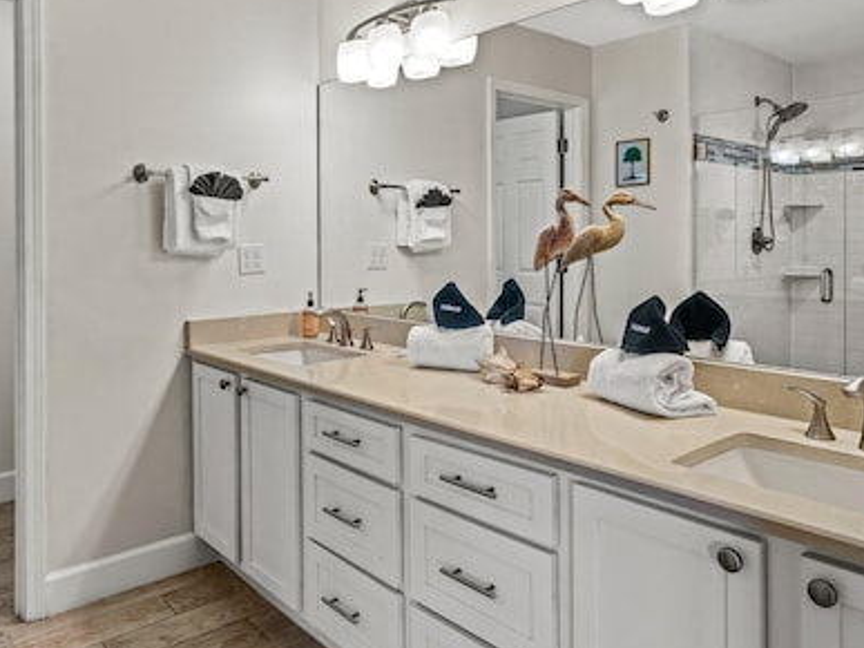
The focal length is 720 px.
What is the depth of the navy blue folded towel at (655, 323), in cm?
167.3
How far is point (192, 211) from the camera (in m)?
2.54
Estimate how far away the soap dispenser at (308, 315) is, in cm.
288.1
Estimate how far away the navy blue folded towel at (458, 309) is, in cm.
225.2
